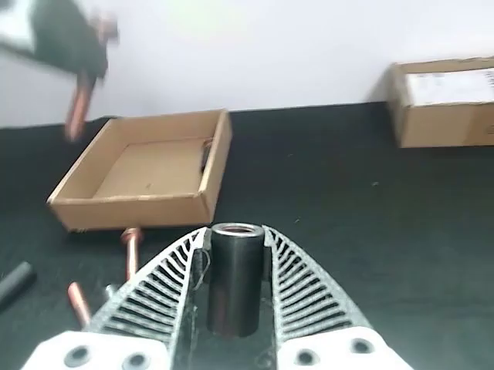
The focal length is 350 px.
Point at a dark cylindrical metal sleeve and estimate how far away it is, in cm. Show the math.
Pixel: (235, 281)
Edge pixels: (210, 278), (262, 281)
Apparent size = sqrt((262 - 210)^2 + (281 - 278)^2) = 52 px
Actual size: about 1.8 cm
Depth = focal length * actual size / apparent size = 350 * 1.8 / 52 = 12.1 cm
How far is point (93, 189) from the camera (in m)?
0.41
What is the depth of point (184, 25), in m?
0.46
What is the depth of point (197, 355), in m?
0.25
